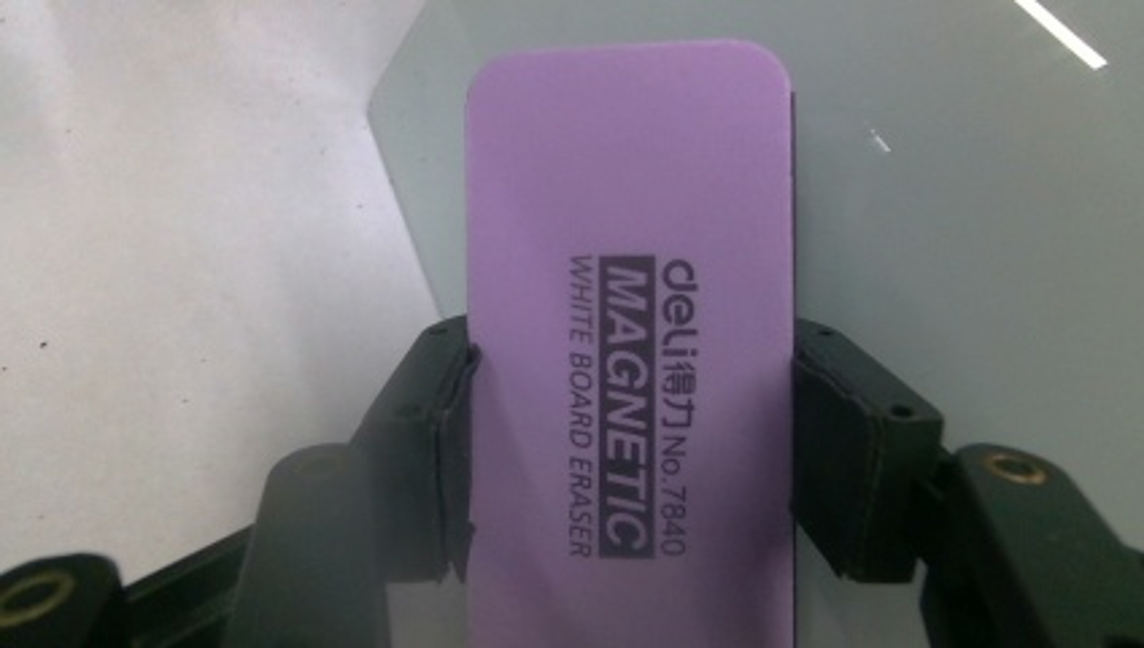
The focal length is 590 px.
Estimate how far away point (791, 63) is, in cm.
10.7
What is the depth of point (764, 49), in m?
0.079
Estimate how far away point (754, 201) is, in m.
0.079
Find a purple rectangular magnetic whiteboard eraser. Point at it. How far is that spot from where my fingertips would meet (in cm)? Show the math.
Where the fingertips would meet: at (617, 357), depth ≈ 11.2 cm
Purple rectangular magnetic whiteboard eraser: at (632, 263), depth ≈ 8.0 cm
Ahead = object depth − fingertip depth = 8.0 − 11.2 = -3.2 cm
Right of the fingertips ≈ 0.0 cm
Down from the fingertips ≈ -1.5 cm
Total distance = √(ahead² + right² + down²) = √((-3.2)² + 0.0² + (-1.5)²) = 3.5 cm
